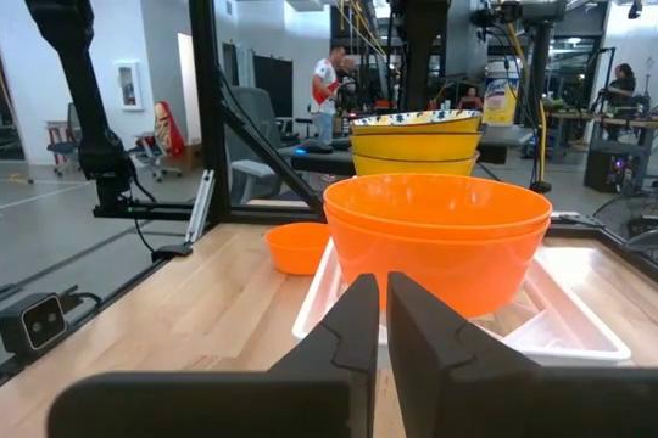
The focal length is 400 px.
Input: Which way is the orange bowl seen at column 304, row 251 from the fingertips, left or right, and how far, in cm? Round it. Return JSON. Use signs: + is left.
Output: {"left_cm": 7}
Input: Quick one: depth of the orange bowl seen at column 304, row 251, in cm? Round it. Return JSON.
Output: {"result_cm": 55}
